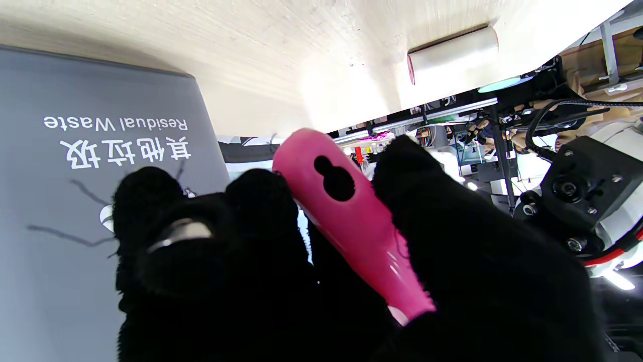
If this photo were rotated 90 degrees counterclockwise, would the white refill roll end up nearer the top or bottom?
top
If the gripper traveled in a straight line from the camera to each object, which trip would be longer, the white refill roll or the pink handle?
the white refill roll
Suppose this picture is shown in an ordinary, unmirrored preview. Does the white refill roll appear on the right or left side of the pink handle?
right
